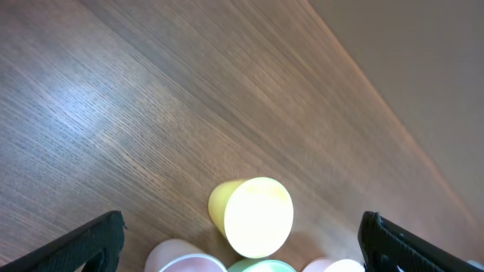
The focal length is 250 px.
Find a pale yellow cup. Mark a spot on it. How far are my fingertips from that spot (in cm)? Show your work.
Where the fingertips would meet: pixel (239, 223), depth ~ 9.5 cm
Pale yellow cup: pixel (251, 211), depth ~ 24.3 cm
Forward = object depth - fingertip depth = 24.3 - 9.5 = 14.8 cm
Right of the fingertips ~ 1.0 cm
Down from the fingertips ~ 4.0 cm
Straight-line distance = sqrt(forward**2 + right**2 + down**2) = sqrt(14.8**2 + 1.0**2 + 4.0**2) = 15.4 cm
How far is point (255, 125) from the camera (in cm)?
34.2
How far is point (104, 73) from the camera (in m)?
0.266
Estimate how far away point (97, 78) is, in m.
0.262
